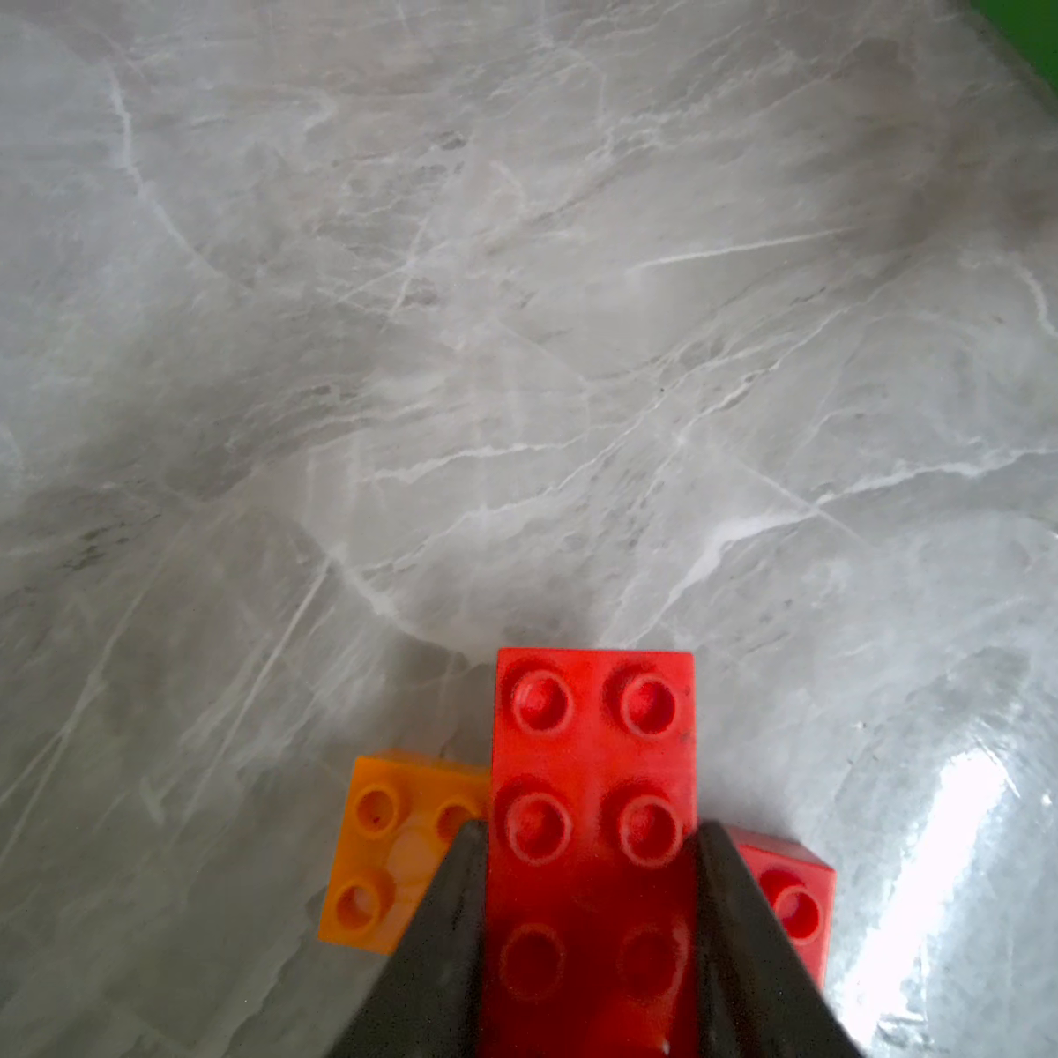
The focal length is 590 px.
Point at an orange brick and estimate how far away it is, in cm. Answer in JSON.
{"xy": [412, 799], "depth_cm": 12.1}
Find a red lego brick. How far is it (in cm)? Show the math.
Location: (588, 986)
Edge pixels: (488, 853), (690, 853)
Apparent size = 690 - 488 = 202 px
Physical size ~ 3.0 cm
Depth = focal length * physical size / apparent size = 590 * 3.0 / 202 = 8.8 cm
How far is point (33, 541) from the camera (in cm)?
15.4
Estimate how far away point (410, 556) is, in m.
0.151
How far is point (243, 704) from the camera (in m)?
0.144
